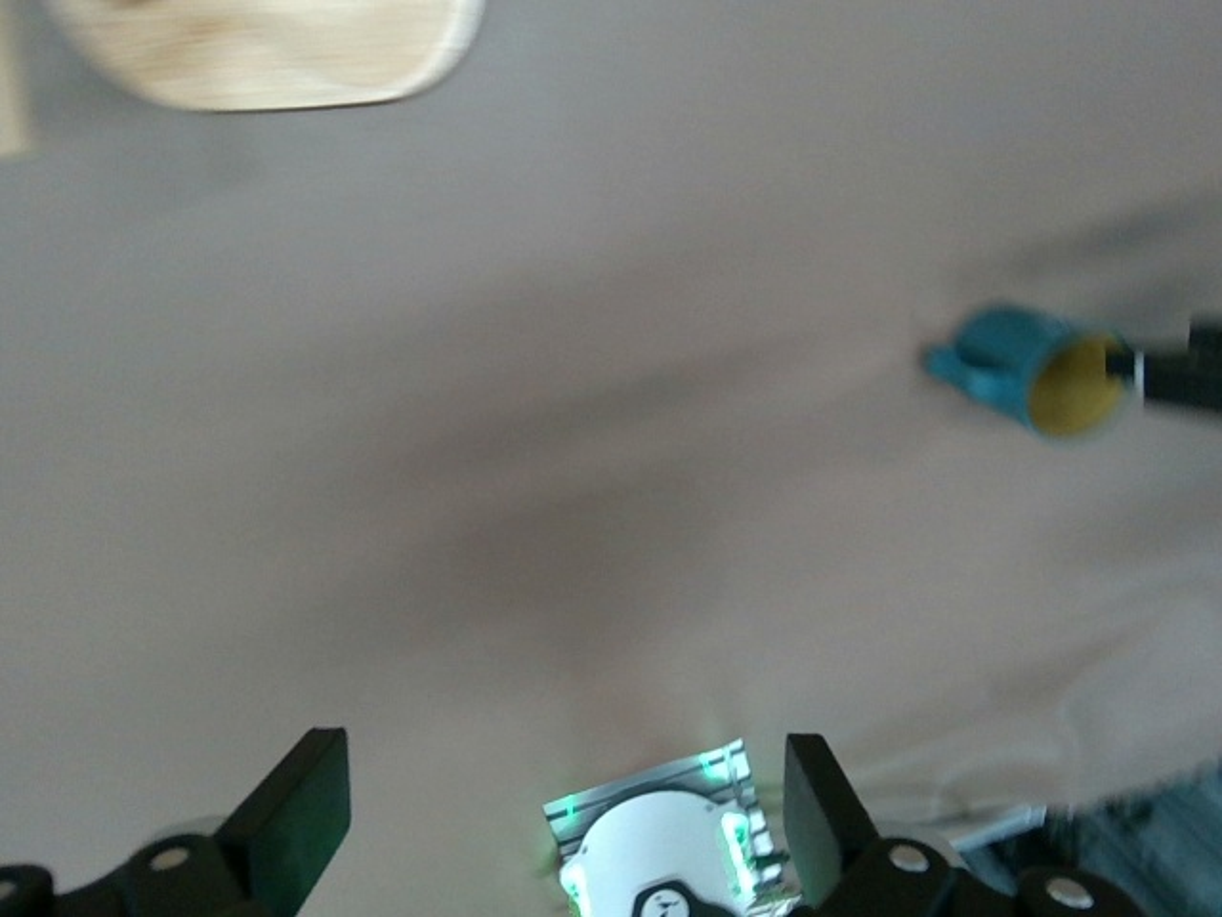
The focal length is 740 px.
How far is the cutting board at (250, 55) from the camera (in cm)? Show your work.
Physical size ≈ 20.2 cm
Opposite edges: (86, 55), (463, 55)
Apparent size = 463 − 86 = 377 px
Distance = focal length × physical size / apparent size = 740 × 20.2 / 377 = 39.6 cm
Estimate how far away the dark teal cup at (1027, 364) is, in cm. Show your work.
Physical size ≈ 7.7 cm
Opposite edges: (1012, 417), (1043, 313)
Apparent size = √((1043 − 1012)² + (417 − 313)²) = 109 px
Distance = focal length × physical size / apparent size = 740 × 7.7 / 109 = 52.3 cm
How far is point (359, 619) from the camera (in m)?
0.56
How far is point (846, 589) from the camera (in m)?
0.63
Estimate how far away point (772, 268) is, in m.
0.51
